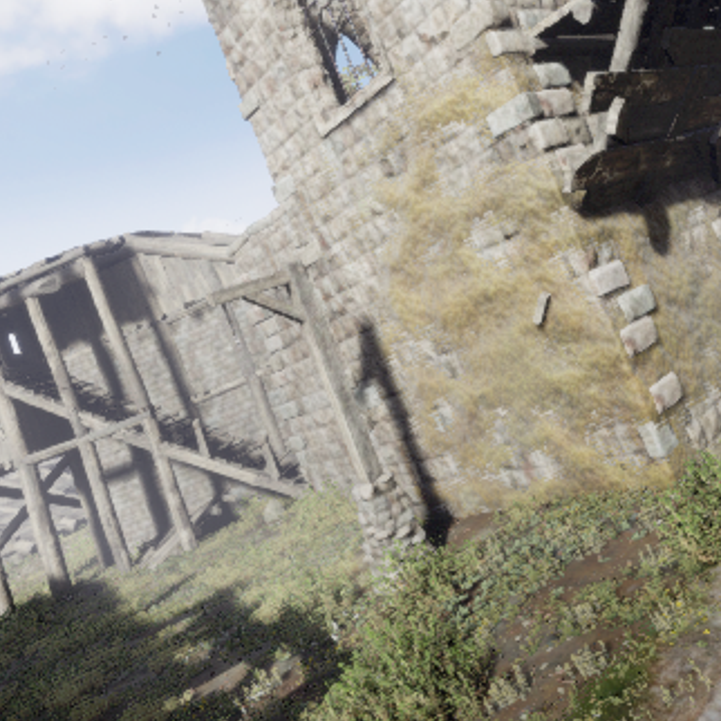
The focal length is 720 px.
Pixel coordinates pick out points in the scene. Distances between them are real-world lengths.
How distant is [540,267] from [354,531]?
26.5 feet

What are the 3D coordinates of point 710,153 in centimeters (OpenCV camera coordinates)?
(571, -337, 1070)

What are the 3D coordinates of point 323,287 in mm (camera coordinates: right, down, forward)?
(-618, -1400, 13559)

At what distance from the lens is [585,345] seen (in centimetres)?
932

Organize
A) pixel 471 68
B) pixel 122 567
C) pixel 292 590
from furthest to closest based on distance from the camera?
pixel 122 567 > pixel 292 590 > pixel 471 68

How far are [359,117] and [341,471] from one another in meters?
9.05

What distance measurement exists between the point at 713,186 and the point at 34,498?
22.4m

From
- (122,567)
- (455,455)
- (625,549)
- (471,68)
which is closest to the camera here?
(625,549)

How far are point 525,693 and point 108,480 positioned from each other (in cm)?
2249

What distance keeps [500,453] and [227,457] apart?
613 inches

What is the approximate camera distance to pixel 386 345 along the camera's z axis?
41.5ft

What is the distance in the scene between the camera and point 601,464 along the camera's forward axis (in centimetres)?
978

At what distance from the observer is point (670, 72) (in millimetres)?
8921

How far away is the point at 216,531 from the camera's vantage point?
951 inches

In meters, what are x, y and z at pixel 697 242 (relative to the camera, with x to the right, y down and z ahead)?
(5.37, -1.87, 10.61)

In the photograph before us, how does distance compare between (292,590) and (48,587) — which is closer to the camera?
(292,590)

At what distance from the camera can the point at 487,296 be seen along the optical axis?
1042 cm

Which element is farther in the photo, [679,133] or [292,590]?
[292,590]

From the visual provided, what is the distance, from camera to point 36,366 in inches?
1055

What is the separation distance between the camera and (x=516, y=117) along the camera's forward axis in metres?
8.95

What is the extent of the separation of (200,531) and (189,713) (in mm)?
14159

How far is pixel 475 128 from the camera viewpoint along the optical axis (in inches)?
377

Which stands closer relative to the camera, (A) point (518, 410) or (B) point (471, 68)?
(B) point (471, 68)
